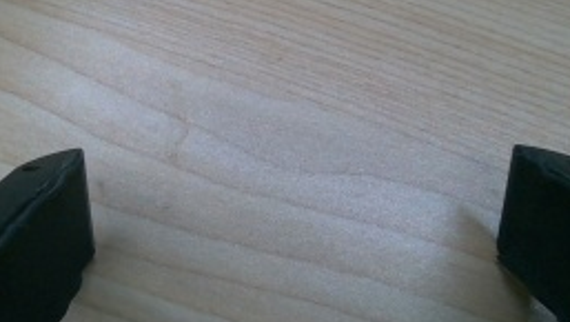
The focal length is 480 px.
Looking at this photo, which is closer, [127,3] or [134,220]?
[134,220]

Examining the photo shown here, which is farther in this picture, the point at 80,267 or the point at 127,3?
the point at 127,3

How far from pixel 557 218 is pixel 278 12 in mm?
83

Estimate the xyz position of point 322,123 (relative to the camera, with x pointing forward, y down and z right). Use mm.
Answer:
(115, -9, 9)

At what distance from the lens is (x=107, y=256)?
0.321 ft

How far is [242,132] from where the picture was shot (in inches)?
4.41

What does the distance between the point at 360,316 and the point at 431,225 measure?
0.03 m

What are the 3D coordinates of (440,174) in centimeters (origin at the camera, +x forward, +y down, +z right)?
(11.0, 0.3, 3.4)

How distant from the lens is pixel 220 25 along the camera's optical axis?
0.12 meters

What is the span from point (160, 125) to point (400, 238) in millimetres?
59

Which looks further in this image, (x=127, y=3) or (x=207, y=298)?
(x=127, y=3)

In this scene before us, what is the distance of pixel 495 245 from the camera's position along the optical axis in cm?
10.4

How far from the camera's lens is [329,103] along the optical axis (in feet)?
0.38

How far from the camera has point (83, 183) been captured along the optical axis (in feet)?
0.26

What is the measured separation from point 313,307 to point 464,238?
0.115ft

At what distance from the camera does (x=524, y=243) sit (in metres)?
0.08

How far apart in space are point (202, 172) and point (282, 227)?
0.071 feet

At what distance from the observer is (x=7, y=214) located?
6.1 centimetres

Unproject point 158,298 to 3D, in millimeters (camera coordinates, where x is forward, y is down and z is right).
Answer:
(95, 27, -25)

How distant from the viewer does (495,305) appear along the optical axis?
0.325 feet
